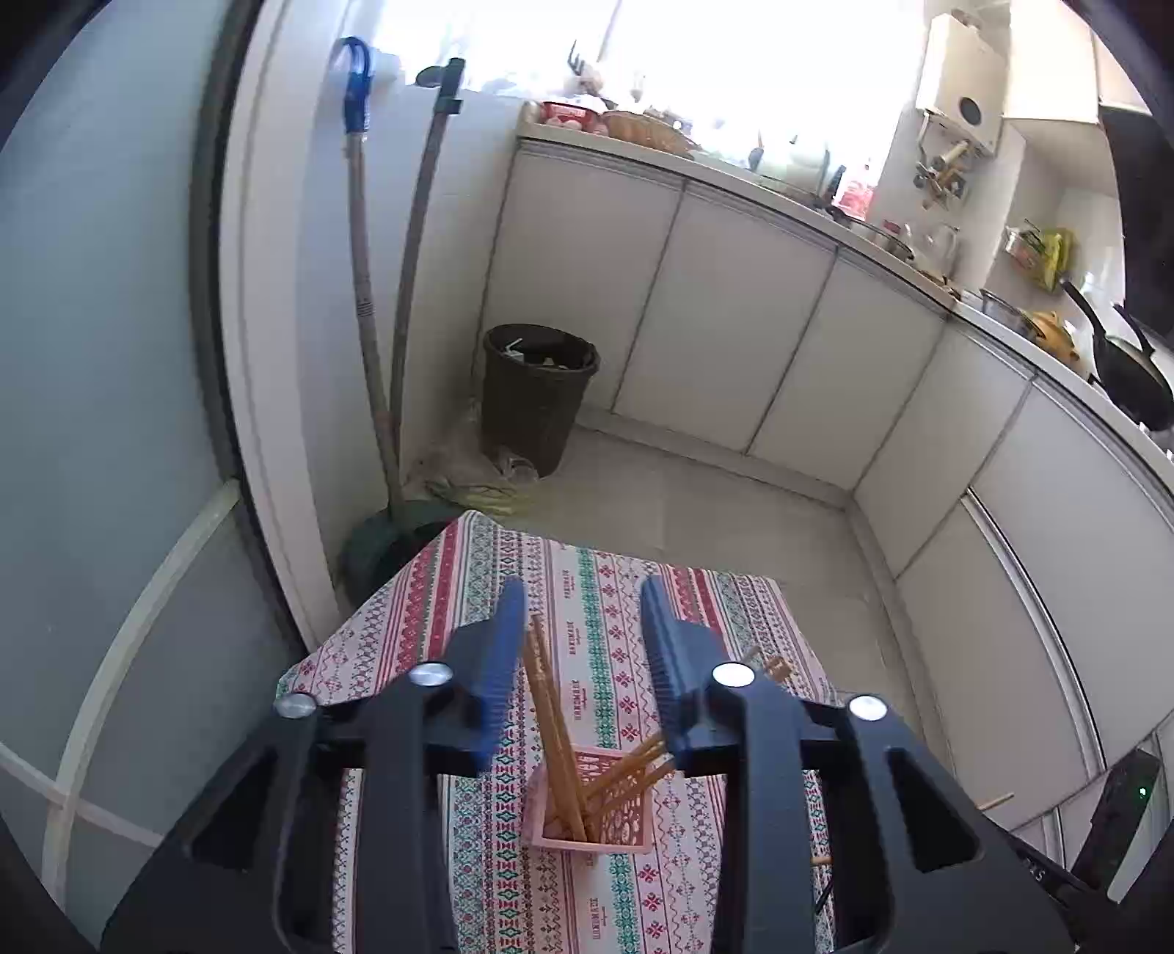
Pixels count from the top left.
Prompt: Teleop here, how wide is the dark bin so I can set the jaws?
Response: 214 millimeters

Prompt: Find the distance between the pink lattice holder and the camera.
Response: 241 millimeters

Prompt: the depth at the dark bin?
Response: 914 millimeters

